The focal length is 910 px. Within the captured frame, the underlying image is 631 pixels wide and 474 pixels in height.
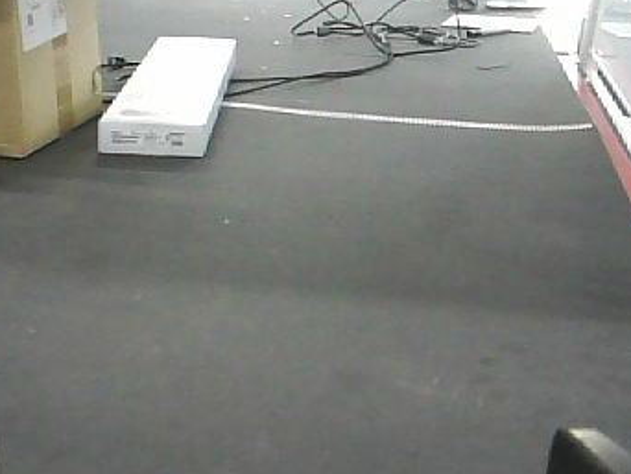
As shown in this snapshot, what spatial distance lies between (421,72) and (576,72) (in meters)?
0.303

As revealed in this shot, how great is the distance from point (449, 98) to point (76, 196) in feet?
2.366

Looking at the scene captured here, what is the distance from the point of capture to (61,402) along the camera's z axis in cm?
64.7

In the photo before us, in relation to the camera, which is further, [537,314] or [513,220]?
[513,220]

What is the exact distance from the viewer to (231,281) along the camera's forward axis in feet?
2.783

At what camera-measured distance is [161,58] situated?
1477mm

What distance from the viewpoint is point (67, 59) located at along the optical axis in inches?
48.28

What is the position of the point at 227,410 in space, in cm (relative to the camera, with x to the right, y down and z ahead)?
(-6.3, 12.5, 64.9)

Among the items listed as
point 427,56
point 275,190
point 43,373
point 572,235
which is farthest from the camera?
point 427,56

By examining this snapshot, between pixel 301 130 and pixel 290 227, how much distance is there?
0.376m

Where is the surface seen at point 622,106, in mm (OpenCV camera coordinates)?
(479, -204, 1467)

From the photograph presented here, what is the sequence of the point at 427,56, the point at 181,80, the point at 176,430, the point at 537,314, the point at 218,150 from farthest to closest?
the point at 427,56
the point at 181,80
the point at 218,150
the point at 537,314
the point at 176,430

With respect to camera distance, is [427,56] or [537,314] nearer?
[537,314]

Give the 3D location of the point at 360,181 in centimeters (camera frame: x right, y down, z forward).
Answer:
(5.5, -6.8, 112.5)

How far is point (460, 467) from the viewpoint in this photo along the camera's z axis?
603 mm

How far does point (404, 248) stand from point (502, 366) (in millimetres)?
235

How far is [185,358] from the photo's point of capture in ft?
2.342

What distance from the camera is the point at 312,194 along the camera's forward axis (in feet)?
3.534

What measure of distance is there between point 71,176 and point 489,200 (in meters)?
0.502

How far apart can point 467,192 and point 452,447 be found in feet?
1.729

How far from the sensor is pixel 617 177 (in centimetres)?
116.0

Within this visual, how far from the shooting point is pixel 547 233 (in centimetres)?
99.3

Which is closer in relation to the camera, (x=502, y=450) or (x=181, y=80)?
(x=502, y=450)
